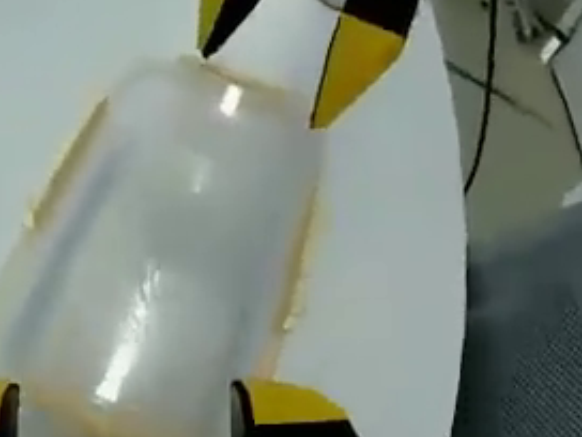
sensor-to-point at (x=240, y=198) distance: 28.0 cm
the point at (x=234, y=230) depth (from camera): 26.8 cm
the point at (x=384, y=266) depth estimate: 29.6 cm
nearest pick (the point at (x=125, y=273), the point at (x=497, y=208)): the point at (x=125, y=273)
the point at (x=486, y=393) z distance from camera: 29.5 cm
